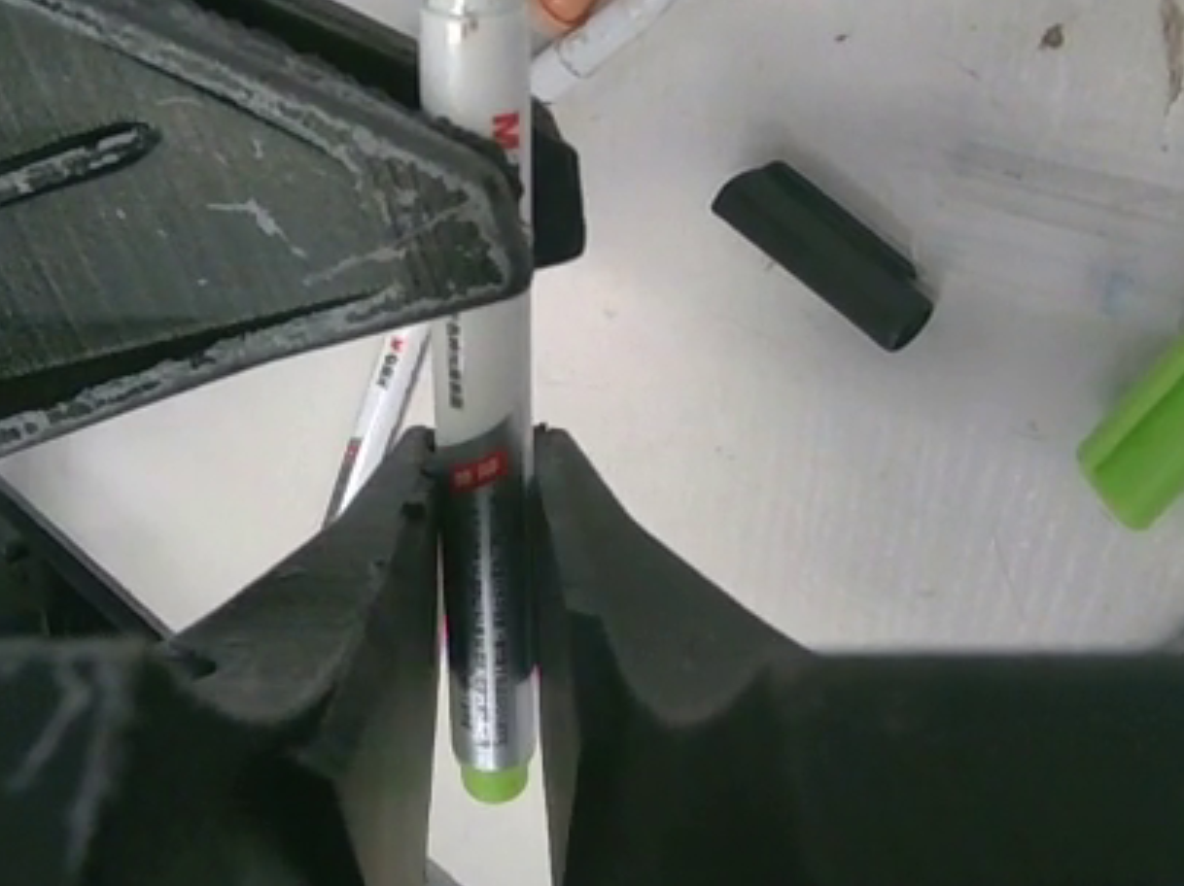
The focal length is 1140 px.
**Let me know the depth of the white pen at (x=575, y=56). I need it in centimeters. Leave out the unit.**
23

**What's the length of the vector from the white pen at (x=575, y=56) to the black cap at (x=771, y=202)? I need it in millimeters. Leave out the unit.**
54

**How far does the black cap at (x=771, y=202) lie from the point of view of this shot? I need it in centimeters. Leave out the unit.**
20

